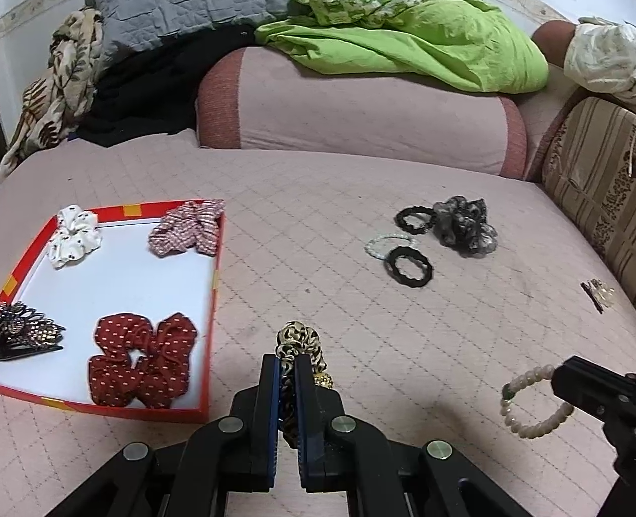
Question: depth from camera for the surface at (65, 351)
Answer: The estimated depth of the surface at (65, 351) from the camera is 0.200 meters.

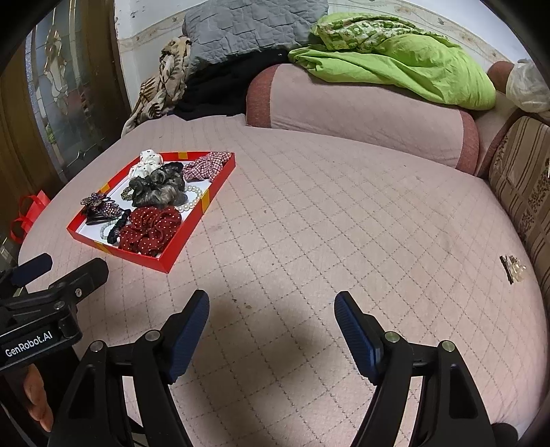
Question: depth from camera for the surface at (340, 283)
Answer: The estimated depth of the surface at (340, 283) from the camera is 0.227 meters.

